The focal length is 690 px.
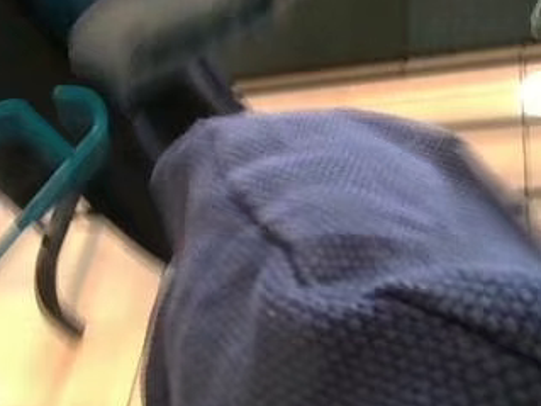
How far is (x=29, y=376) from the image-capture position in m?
1.10

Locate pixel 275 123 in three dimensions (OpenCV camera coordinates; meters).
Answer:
(0.001, -0.015, 0.130)

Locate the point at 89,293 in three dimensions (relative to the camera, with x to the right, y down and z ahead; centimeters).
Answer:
(-30.3, 14.9, 115.6)

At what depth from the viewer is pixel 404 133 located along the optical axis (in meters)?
0.14

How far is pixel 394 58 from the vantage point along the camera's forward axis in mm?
1137

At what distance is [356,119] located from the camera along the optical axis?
13.7cm

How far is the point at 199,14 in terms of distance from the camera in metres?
0.43

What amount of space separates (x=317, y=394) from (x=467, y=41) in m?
1.10

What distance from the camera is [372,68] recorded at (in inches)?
45.20

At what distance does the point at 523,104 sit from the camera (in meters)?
1.02

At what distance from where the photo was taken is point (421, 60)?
1.13m

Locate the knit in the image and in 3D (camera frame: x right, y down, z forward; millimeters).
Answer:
(436, 377), at (20, 21, 83)
